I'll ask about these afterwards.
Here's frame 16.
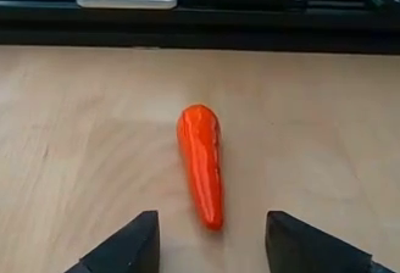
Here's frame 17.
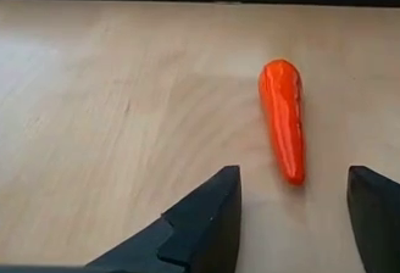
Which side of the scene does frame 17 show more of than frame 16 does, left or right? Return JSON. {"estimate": "left"}
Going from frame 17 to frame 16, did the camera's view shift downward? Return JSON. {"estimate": "no"}
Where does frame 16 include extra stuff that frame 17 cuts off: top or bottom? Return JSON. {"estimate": "top"}
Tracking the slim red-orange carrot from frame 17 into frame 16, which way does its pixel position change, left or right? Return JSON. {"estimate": "left"}
